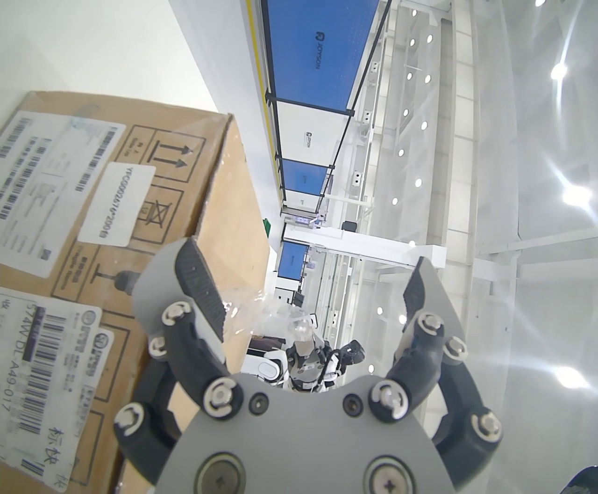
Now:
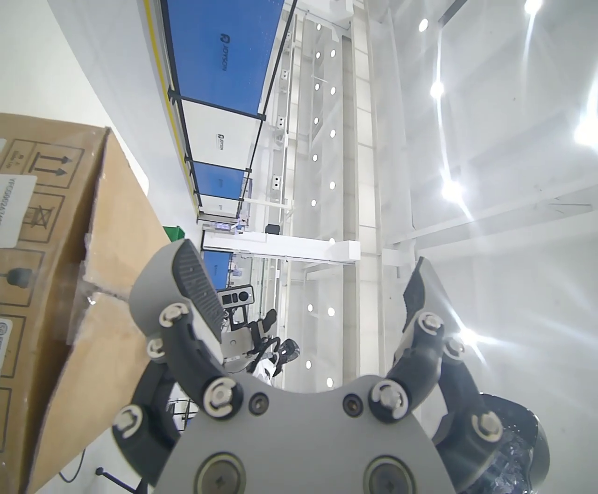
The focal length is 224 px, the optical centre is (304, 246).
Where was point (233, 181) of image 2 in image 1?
[316, 177]
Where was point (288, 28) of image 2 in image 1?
[384, 20]
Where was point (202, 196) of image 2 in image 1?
[287, 191]
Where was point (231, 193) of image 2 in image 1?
[313, 189]
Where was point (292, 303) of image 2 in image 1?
[361, 303]
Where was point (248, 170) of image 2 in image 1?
[332, 166]
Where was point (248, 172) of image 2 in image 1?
[331, 169]
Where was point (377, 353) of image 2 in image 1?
hidden
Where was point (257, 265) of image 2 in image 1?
[330, 260]
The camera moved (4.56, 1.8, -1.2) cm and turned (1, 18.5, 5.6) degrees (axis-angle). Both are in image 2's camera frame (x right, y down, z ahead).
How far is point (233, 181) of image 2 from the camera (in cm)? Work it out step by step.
Same point in image 1: (316, 177)
Lens distortion: small
With the camera's turn undone = (316, 177) rotated by (-1, -18.5, -5.6) degrees = (235, 181)
Parallax in x = 235 − 233 = 2 px, too small to triangulate
Depth by eye ≈ 429.2 cm
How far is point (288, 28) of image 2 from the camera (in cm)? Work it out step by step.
Same point in image 1: (384, 20)
Lens distortion: too large to triangulate
Depth by eye ≈ 187.9 cm
